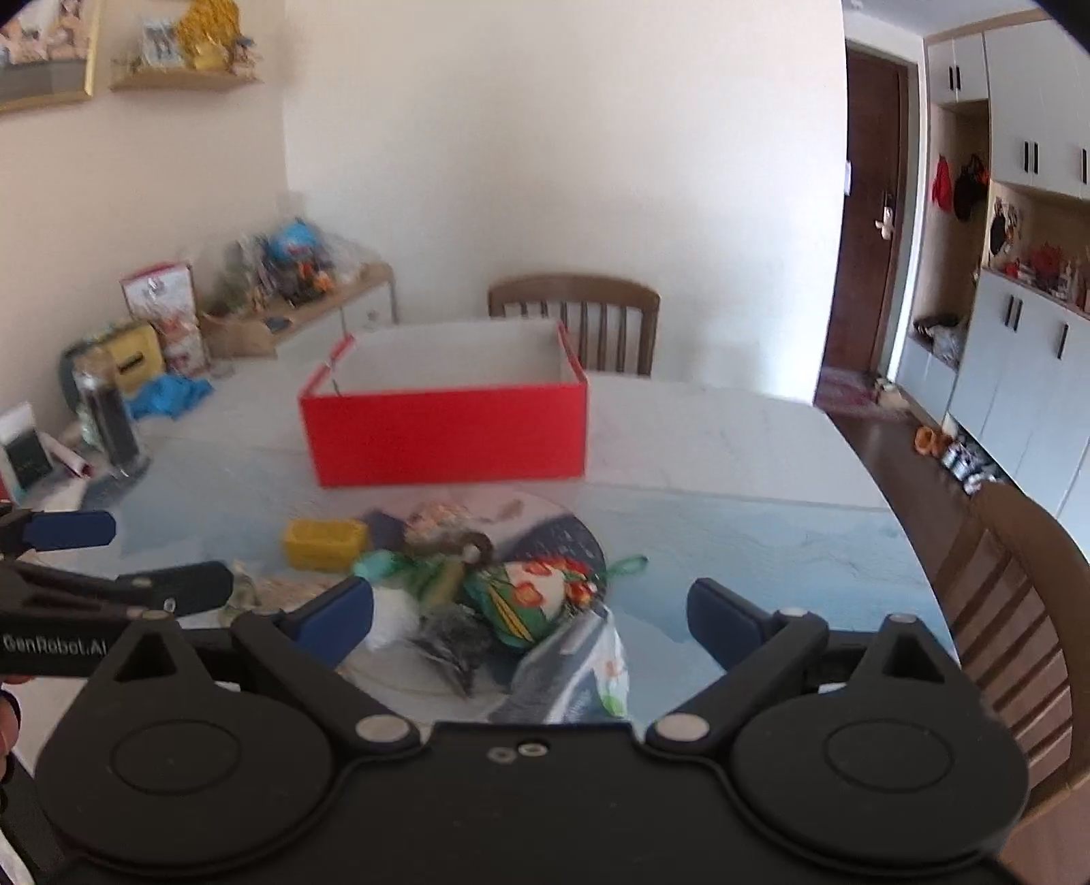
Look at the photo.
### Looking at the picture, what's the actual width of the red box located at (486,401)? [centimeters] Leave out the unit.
27.6

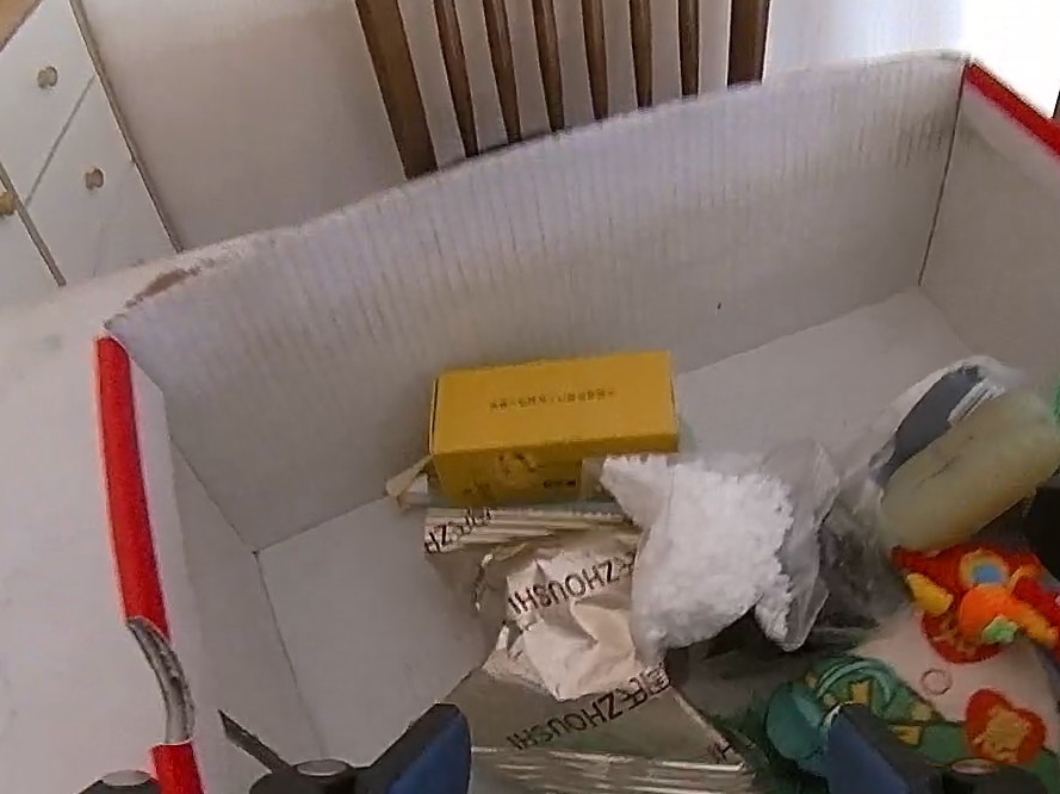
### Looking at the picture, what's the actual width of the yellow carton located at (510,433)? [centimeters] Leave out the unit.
4.1

